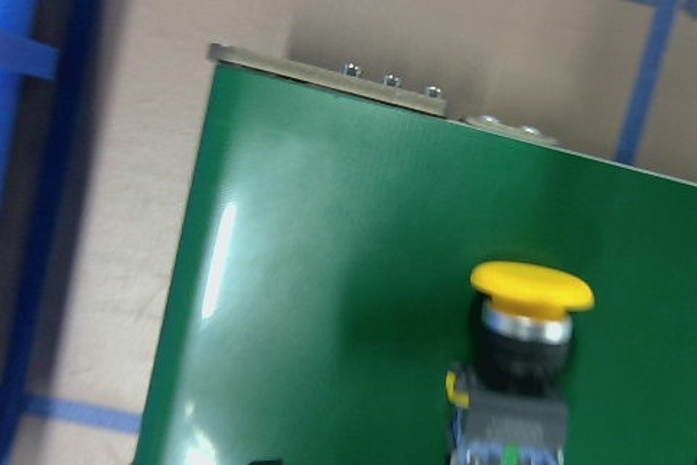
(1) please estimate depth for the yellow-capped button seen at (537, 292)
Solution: Estimated at 8.7 in.
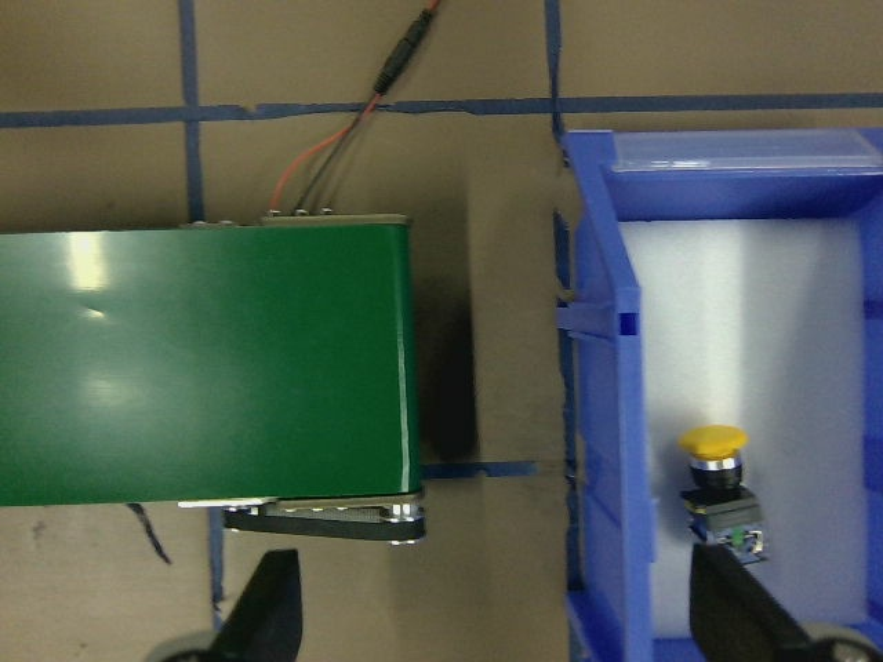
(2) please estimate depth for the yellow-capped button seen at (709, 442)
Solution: Estimated at 15.1 in.
